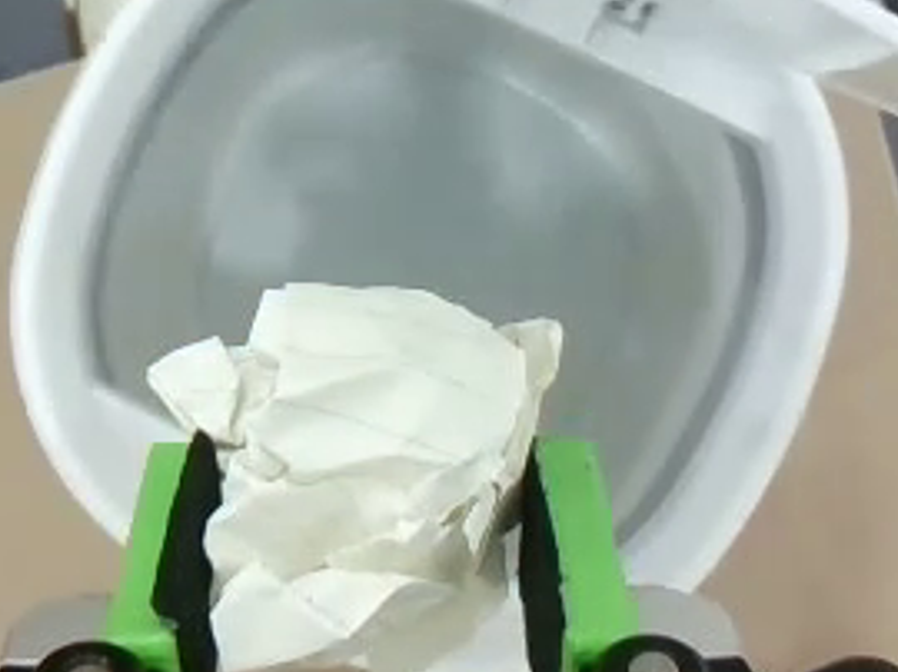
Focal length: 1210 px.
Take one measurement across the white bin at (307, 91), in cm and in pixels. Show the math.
Actual size ~ 13.3 cm
Opposite edges: (69, 107), (833, 303)
Size in the image = sqrt((833 - 69)**2 + (303 - 107)**2) = 789 px
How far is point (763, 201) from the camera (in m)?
0.208
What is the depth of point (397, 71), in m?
0.231
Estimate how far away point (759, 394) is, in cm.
19.8
